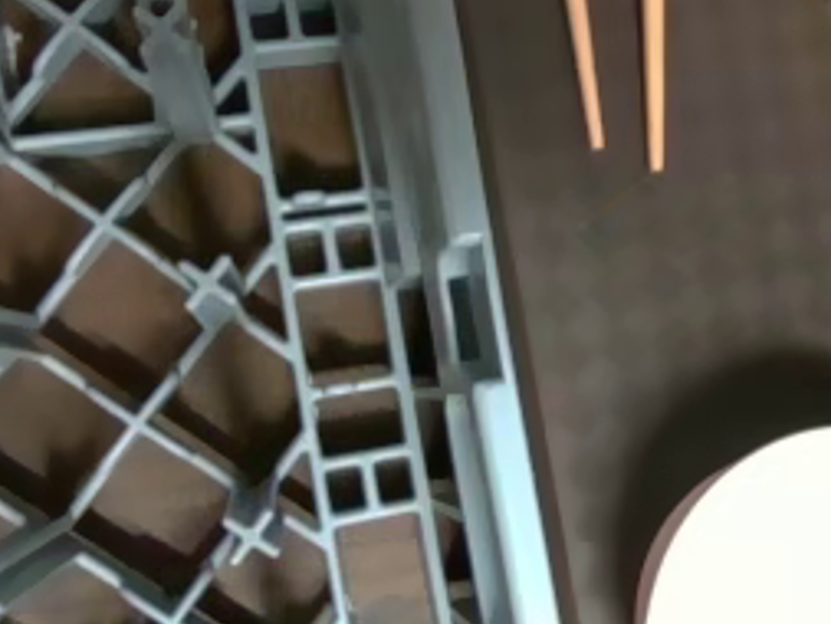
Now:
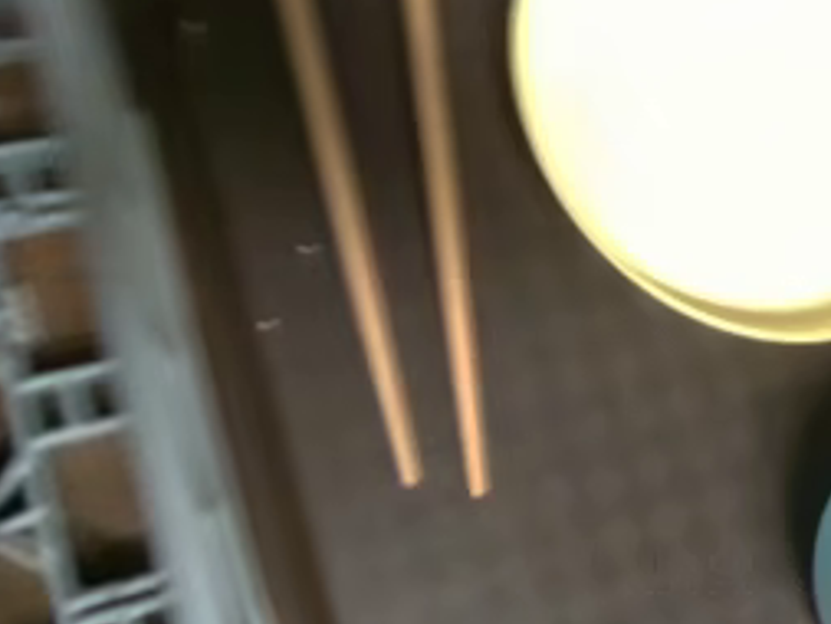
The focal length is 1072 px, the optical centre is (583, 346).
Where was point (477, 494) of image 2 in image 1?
[656, 170]
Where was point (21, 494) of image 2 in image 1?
[242, 94]
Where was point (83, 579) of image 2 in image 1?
[288, 189]
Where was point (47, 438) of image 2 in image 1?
[269, 46]
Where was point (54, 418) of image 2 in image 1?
[274, 30]
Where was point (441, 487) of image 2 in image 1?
[624, 160]
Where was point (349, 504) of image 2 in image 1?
[536, 162]
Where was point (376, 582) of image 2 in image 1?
[554, 240]
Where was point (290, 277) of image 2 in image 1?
out of view
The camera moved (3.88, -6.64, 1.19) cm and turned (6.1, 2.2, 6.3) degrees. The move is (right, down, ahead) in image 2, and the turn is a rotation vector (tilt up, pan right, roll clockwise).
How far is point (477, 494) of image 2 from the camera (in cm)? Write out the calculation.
Same point in image 1: (656, 170)
Lens distortion: small
Corrected for the turn = (656, 170) rotated by (-6.1, -2.2, -6.3) degrees = (601, 281)
Parallax in y = 281 - 494 = -213 px
Pixels from centre = 281 - 346 = -65 px
Depth = (focal length * move down - pixels from centre * move ahead) / parallax = (1072 * (-6.64) - (-65) * 1.19) / (-213) = (-7118.08 - (-77.35)) / (-213) = -7040.73 / (-213) = 33.1 cm
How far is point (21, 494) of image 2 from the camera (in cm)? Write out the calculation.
Same point in image 1: (242, 94)
Lens distortion: small
Corrected for the turn = (242, 94) rotated by (-6.1, -2.2, -6.3) degrees = (183, 250)
Parallax in y = 250 - 494 = -244 px
Pixels from centre = 250 - 346 = -96 px
Depth = (focal length * move down - pixels from centre * move ahead) / parallax = (1072 * (-6.64) - (-96) * 1.19) / (-244) = (-7118.08 - (-114.24)) / (-244) = -7003.84 / (-244) = 28.7 cm
